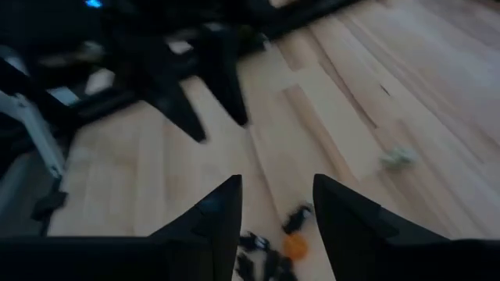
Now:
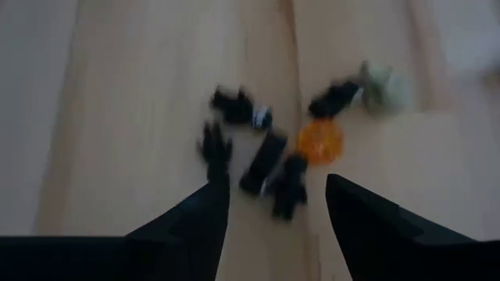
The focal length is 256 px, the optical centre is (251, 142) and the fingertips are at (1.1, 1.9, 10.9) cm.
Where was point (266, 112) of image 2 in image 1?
[262, 240]
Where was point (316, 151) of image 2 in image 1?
[294, 252]
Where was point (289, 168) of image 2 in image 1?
[283, 266]
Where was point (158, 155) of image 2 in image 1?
out of view
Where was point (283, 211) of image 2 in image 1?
out of view
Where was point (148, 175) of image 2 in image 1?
out of view
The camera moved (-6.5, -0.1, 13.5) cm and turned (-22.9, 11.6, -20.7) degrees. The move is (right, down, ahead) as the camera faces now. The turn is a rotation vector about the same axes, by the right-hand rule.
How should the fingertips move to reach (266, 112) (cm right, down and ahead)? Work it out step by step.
Match in image 1: (262, 240)
Lens distortion: small
With the camera's turn undone = (262, 240) rotated by (22.9, -11.6, 20.7) degrees = (195, 124)
Parallax in x = 195 - 266 = -71 px
Pixels from centre = 195 - 251 = -56 px
Depth = (focal length * move right - pixels from centre * move ahead) / parallax = (256 * (-6.5) - (-56) * 13.5) / (-71) = (-1664 - (-756)) / (-71) = -908 / (-71) = 12.8 cm
Right of the camera = (x - centre x) * depth / focal length = (266 - 251) * 12.8 / 256 = 0.8 cm
Down from the camera = (y - centre y) * depth / focal length = (112 - 142) * 12.8 / 256 = -1.5 cm
Offset = (right, down, depth) - fingertips = (0.8, -1.5, 12.8) - (1.1, 1.9, 10.9) = (-0.3, -3.4, 1.9) cm
Between the fingers? no
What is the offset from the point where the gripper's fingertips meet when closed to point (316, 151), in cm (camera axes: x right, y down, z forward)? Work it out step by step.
Match in image 1: (294, 252)
Lens distortion: small
With the camera's turn undone = (294, 252) rotated by (22.9, -11.6, 20.7) degrees = (220, 143)
Parallax in x = 220 - 316 = -96 px
Pixels from centre = 220 - 251 = -31 px
Depth = (focal length * move right - pixels from centre * move ahead) / parallax = (256 * (-6.5) - (-31) * 13.5) / (-96) = (-1664 - (-418.5)) / (-96) = -1245.5 / (-96) = 13.0 cm
Right of the camera = (x - centre x) * depth / focal length = (316 - 251) * 13.0 / 256 = 3.3 cm
Down from the camera = (y - centre y) * depth / focal length = (151 - 142) * 13.0 / 256 = 0.5 cm
Offset = (right, down, depth) - fingertips = (3.3, 0.5, 13.0) - (1.1, 1.9, 10.9) = (2.2, -1.4, 2.1) cm
Between the fingers? no
